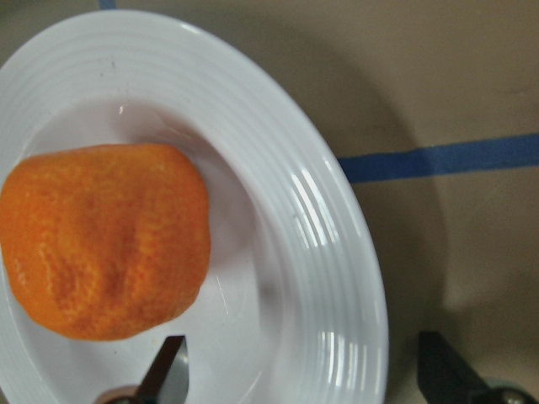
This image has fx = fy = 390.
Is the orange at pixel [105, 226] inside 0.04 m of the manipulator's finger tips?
no

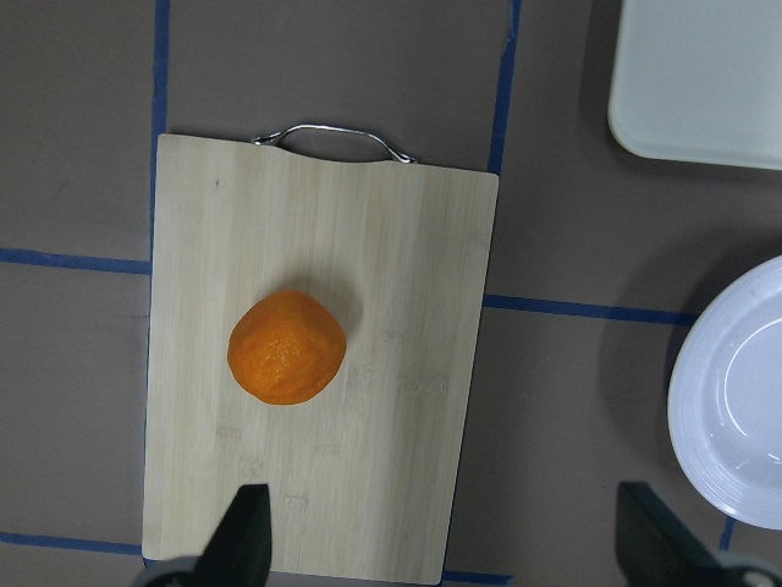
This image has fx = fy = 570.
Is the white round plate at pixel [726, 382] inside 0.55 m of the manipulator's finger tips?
yes

